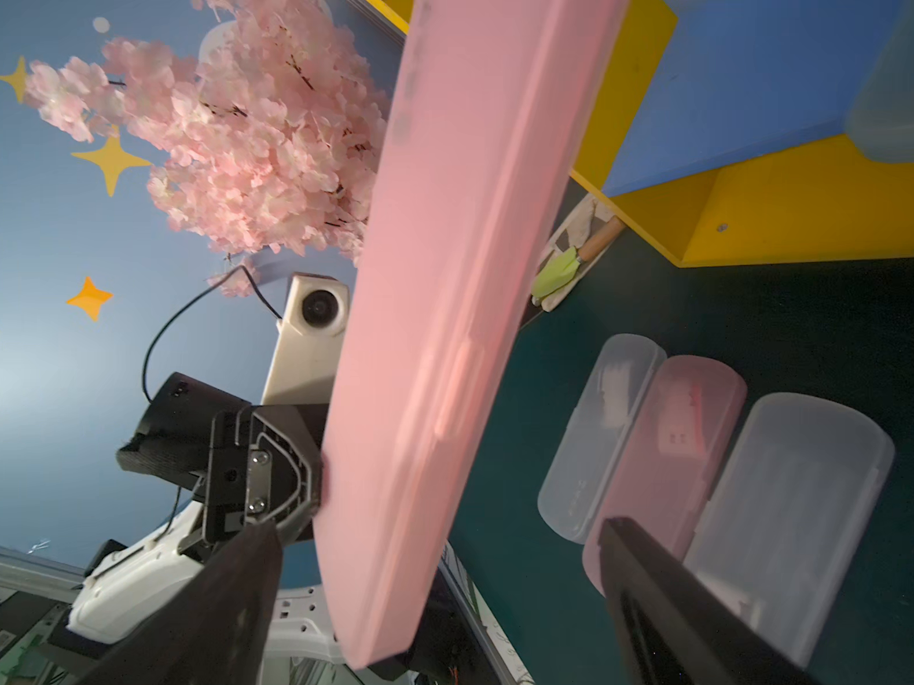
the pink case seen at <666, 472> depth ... 34.5 centimetres
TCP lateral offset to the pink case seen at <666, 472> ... right: 20.4 centimetres
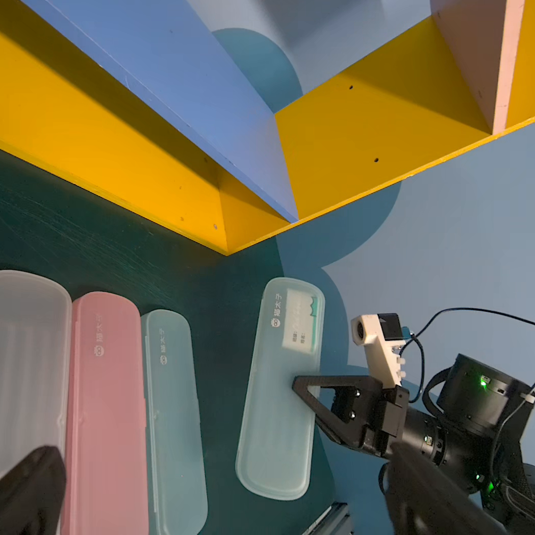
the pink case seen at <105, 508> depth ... 27.8 centimetres
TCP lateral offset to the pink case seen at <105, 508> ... left: 9.8 centimetres
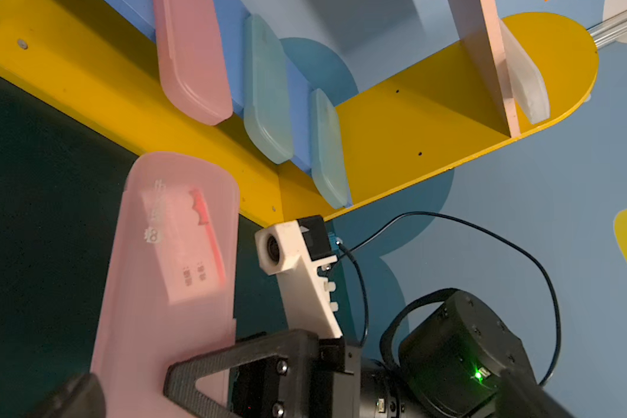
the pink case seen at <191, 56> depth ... 34.1 centimetres
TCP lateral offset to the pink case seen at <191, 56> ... left: 9.3 centimetres
